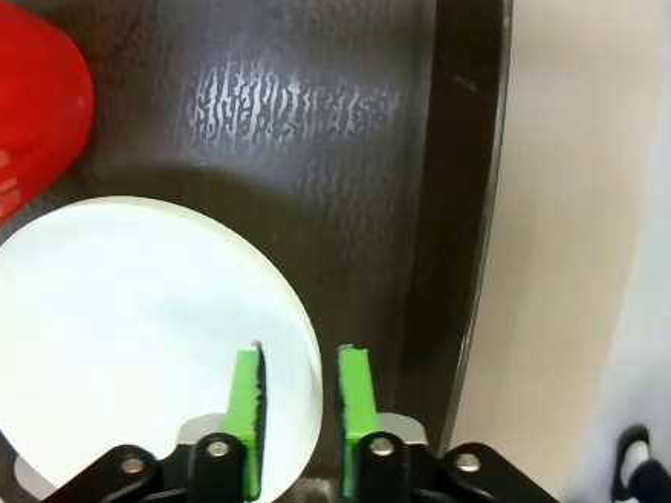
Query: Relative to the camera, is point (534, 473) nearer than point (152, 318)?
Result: no
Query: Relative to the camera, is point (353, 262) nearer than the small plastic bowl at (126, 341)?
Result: no
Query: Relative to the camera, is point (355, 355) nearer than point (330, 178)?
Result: yes
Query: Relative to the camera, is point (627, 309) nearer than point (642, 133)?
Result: no
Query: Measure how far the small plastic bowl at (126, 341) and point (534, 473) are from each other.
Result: It comes to 180 millimeters.
